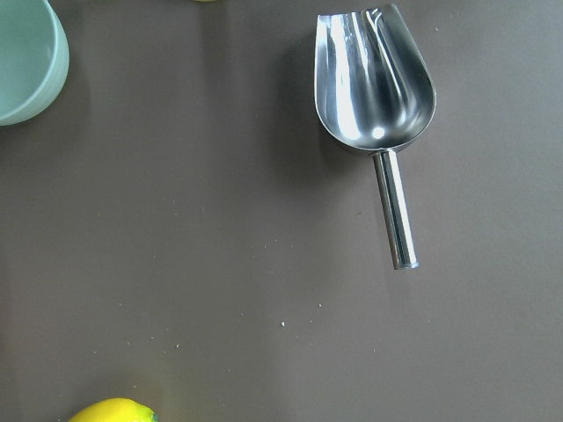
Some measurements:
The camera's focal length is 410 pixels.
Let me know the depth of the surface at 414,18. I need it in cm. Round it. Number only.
38
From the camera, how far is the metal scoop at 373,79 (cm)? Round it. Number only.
36
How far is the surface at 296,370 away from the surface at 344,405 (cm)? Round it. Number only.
5
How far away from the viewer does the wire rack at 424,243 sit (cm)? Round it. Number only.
not found
